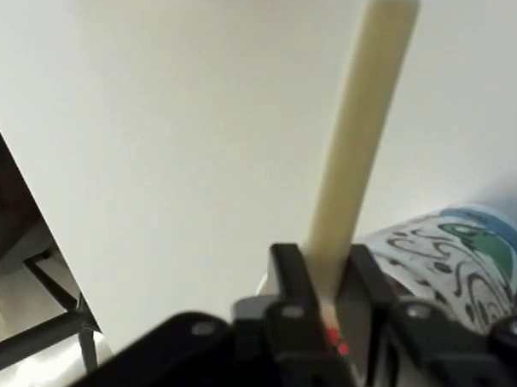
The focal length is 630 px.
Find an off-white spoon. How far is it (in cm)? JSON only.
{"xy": [360, 128], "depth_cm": 13.9}
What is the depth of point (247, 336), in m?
0.13
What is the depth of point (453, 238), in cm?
25.3
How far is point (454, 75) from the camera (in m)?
0.29
